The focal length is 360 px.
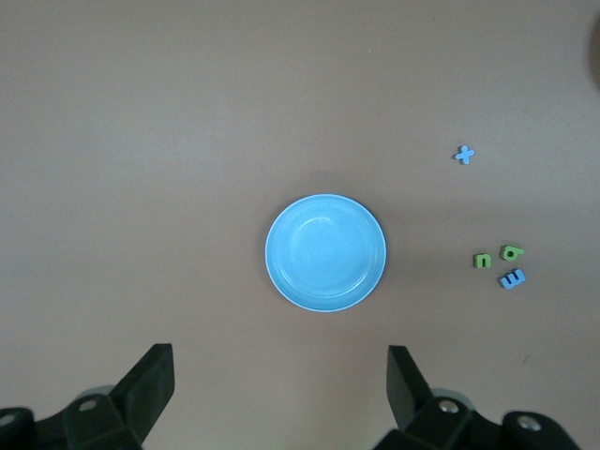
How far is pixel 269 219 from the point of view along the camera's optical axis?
24.35 inches

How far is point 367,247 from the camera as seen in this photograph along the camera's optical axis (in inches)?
24.25

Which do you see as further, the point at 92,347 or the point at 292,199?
the point at 92,347

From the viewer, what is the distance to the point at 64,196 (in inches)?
24.37

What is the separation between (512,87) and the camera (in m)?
0.579

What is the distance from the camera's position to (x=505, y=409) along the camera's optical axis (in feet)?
2.173

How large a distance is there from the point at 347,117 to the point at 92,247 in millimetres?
491

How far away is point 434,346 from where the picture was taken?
0.646m

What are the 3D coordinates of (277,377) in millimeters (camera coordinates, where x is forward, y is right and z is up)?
(661, -46, -271)

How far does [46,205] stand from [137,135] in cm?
20.5

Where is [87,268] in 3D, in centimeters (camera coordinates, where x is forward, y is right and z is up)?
(63.8, -38.1, -7.0)

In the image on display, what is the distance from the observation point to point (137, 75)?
0.587 metres

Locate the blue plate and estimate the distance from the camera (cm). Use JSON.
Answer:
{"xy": [326, 252], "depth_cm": 62.0}

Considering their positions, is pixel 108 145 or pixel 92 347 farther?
pixel 92 347

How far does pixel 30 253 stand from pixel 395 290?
644 millimetres

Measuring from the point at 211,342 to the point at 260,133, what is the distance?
1.242 ft

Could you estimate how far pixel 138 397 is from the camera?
119 millimetres
